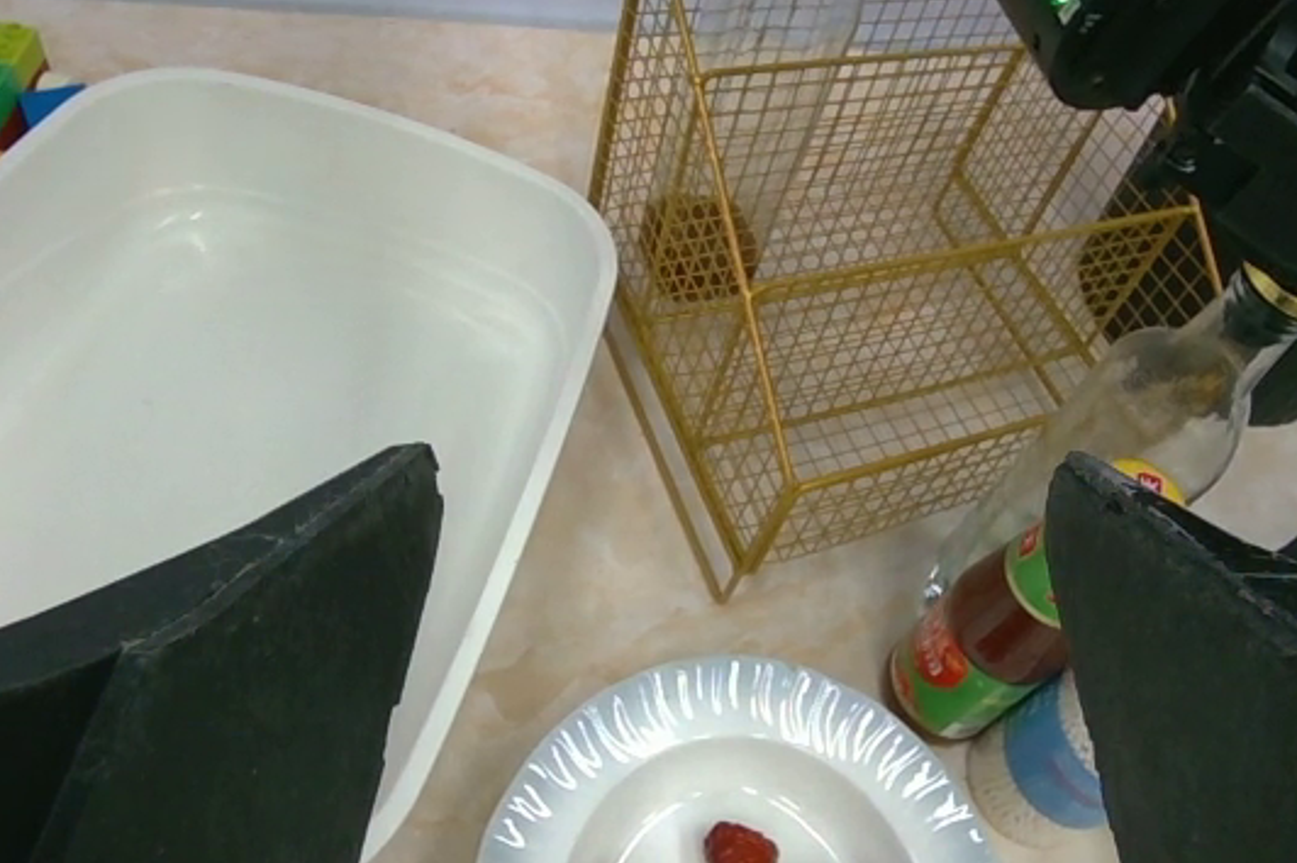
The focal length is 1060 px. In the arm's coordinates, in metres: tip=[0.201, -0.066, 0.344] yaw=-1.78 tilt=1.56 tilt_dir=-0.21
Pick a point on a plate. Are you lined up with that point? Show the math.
Plate: at (710, 742)
Where the gripper would land if lowered straight down: below the picture
Gap right in the picture ≈ 0.061 m
Gap up in the picture ≈ 0.068 m
Picture right, in the arm's axes = (cos(yaw), sin(yaw)) = (cos(-1.78), sin(-1.78)) = (-0.208, -0.978)
Picture up, in the arm's axes = (-sin(yaw), cos(yaw)) = (0.978, -0.208)
Move = gap right * picture right + gap up * picture up = 0.061 * (-0.208, -0.978) + 0.068 * (0.978, -0.208) = (0.054, -0.074) m
Target = tip + move = (0.201, -0.066) + (0.054, -0.074) = (0.255, -0.140) m
Distance to move = sqrt(0.054^2 + (-0.074)^2) = 0.092 m
Lined up (within 0.02 m)? 0.092 >= 0.02, so no
